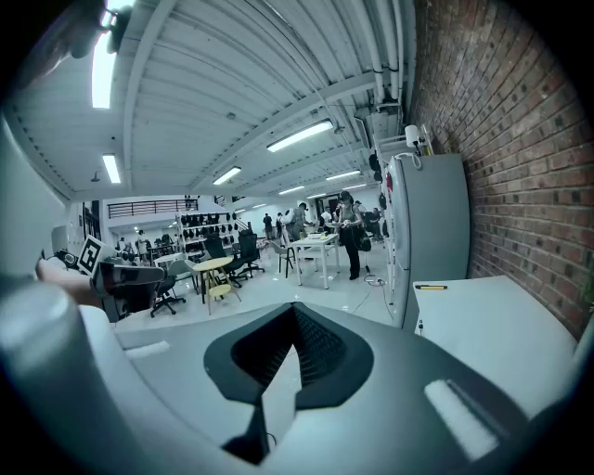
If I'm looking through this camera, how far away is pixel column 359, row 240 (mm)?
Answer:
2295 millimeters
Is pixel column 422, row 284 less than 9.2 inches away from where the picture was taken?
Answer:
Nope
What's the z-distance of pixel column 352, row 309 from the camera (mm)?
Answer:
1556 millimeters
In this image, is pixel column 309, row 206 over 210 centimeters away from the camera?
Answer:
Yep
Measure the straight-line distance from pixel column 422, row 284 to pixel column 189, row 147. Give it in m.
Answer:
3.744 meters
